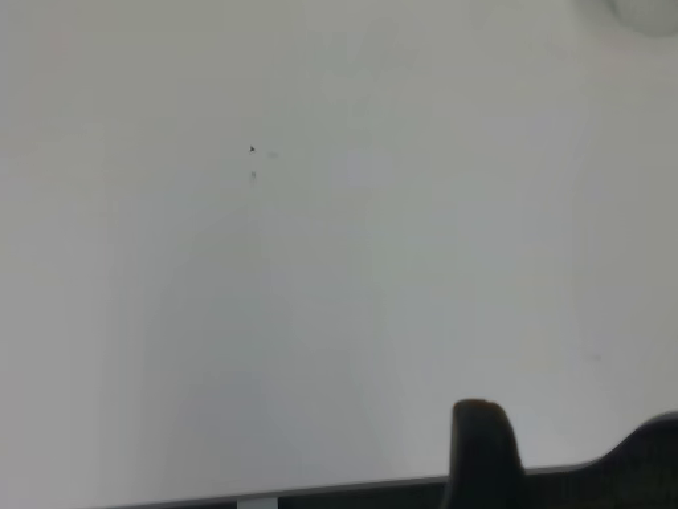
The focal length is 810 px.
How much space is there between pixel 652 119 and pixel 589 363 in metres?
0.189

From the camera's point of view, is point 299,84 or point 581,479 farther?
point 581,479

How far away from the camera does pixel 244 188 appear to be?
1.822 feet

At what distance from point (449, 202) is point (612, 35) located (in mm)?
188

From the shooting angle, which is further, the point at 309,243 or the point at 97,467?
the point at 309,243

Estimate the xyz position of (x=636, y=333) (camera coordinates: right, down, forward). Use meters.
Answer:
(0.181, 0.048, 0.492)

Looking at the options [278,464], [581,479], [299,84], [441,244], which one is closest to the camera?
[278,464]

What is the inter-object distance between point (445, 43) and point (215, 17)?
17.6cm

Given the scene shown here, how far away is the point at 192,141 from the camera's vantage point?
0.576 meters

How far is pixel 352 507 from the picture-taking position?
1.358 m

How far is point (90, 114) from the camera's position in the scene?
0.591 meters

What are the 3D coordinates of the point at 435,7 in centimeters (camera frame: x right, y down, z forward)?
(7.3, -18.8, 62.2)

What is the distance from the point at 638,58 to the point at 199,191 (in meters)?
0.328

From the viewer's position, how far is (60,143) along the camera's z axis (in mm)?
580

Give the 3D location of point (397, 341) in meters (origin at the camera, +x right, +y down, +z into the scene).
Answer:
(0.036, 0.054, 0.498)

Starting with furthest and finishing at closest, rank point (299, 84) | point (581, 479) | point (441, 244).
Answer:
point (581, 479) > point (299, 84) > point (441, 244)

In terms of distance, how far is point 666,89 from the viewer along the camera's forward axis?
0.575m

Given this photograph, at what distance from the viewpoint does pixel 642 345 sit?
1.602ft

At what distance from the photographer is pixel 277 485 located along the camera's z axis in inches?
18.16

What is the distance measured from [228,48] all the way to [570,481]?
99.4cm

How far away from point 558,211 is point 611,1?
0.191 meters

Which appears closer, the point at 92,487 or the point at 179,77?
the point at 92,487

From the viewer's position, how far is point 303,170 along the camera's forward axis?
1.837 feet
